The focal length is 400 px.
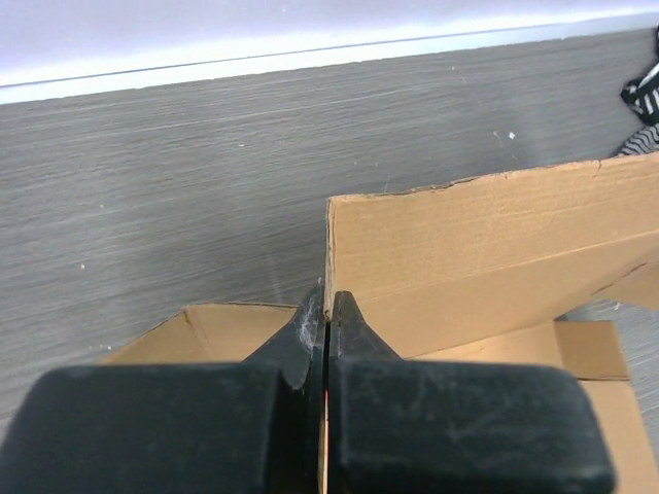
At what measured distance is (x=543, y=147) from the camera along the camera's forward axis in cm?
43.6

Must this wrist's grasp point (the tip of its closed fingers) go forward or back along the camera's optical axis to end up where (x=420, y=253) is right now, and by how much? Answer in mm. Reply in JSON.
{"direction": "forward", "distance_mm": 36}

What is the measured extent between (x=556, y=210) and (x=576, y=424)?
0.186 meters

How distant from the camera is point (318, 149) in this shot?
1.282 ft

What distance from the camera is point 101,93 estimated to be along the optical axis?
363mm

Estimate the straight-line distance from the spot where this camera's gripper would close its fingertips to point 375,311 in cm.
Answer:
6.9

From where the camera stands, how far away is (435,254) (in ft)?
0.621

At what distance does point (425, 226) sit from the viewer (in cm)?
17.4

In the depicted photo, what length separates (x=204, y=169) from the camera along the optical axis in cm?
36.9

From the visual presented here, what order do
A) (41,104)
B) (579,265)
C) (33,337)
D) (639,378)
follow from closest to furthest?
(579,265), (33,337), (41,104), (639,378)

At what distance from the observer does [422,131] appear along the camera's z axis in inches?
16.28

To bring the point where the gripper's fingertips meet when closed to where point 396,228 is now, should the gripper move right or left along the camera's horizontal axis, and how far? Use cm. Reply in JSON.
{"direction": "right", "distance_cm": 3.0}

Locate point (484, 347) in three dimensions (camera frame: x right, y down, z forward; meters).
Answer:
(0.145, 0.092, 0.376)

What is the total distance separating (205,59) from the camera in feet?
1.253

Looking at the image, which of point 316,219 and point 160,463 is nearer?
point 160,463

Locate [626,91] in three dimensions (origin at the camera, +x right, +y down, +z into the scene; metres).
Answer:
(0.343, -0.183, 0.461)

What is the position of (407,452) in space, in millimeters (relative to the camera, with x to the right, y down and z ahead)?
(6, 15, 30)

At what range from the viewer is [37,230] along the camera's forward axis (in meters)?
0.336

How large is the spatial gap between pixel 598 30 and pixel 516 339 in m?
0.389

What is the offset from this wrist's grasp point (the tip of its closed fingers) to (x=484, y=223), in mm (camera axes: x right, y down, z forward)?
(73, -28, 34)

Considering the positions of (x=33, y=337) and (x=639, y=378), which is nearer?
(x=33, y=337)

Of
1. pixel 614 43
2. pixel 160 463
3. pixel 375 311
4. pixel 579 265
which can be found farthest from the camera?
pixel 614 43

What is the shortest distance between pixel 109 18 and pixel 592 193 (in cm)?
36.6

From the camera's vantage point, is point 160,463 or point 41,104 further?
point 41,104

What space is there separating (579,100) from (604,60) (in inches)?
2.72

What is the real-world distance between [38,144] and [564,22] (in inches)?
22.49

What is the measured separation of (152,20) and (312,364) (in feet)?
1.183
